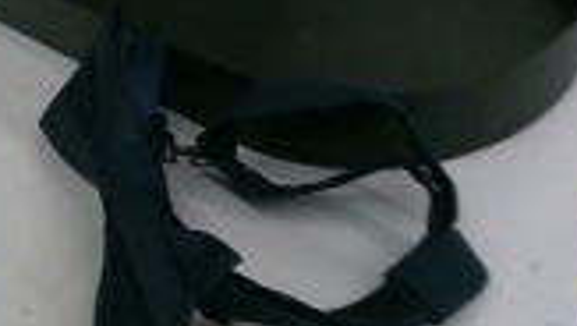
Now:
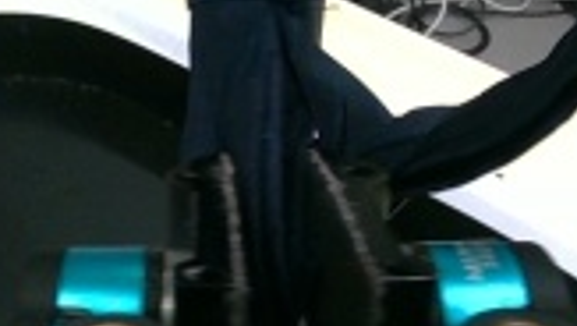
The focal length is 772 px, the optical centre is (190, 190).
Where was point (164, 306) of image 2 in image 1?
on the gripper
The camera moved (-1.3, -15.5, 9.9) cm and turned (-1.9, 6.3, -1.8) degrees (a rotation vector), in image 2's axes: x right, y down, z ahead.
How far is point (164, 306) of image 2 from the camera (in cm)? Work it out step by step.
In image 1: it moves with the camera, so can't triangulate
Estimated depth ≈ 7.8 cm
